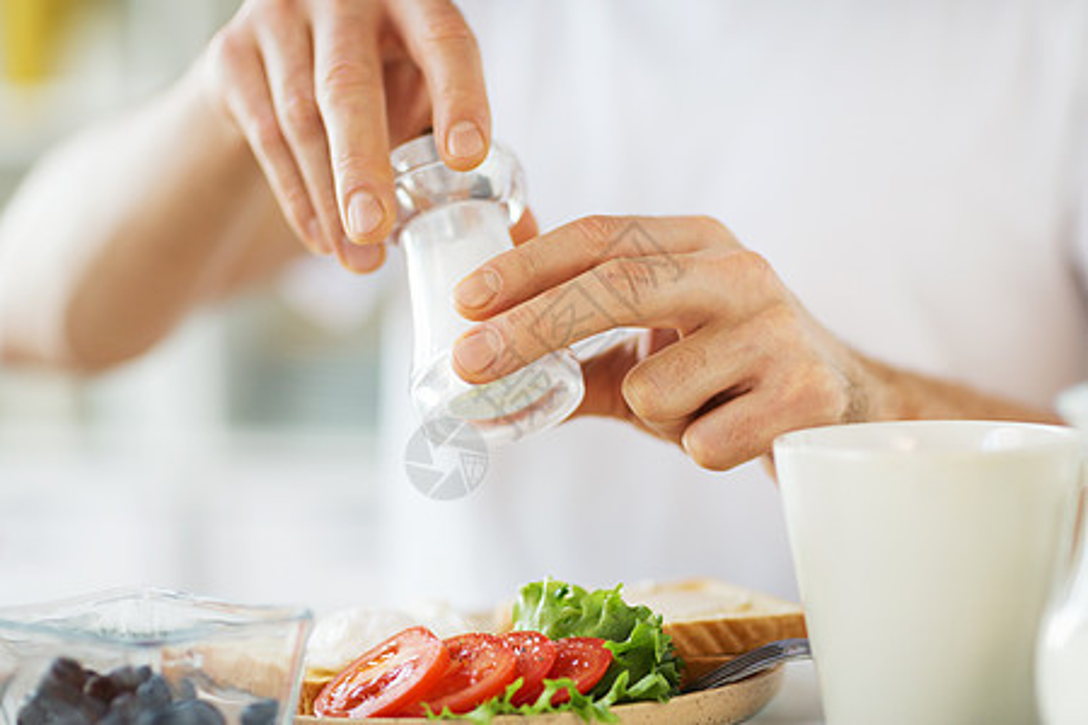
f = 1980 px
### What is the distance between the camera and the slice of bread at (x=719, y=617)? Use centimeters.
76.7 centimeters

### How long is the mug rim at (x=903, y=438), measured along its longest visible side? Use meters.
0.104 meters

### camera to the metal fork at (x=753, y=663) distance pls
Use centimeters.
70.1 centimeters

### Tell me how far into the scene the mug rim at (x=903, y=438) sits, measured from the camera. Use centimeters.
67.1 centimeters

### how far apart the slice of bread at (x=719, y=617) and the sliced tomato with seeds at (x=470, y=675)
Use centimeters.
13.5 centimeters

